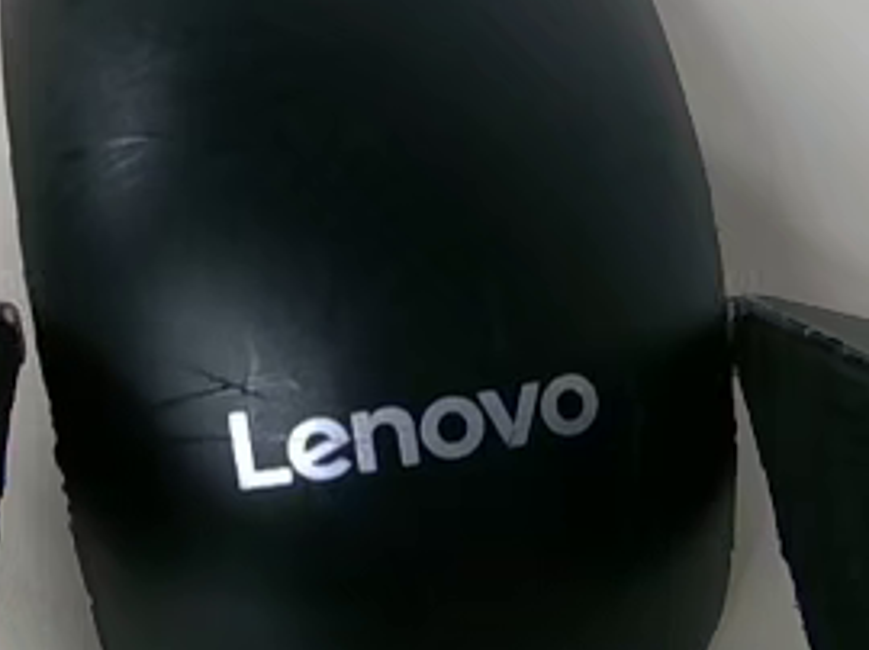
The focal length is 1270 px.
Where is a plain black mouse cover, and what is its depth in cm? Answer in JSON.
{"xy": [362, 191], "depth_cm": 9.3}
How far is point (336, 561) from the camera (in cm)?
8.7
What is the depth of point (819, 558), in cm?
8.9
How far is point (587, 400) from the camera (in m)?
0.087
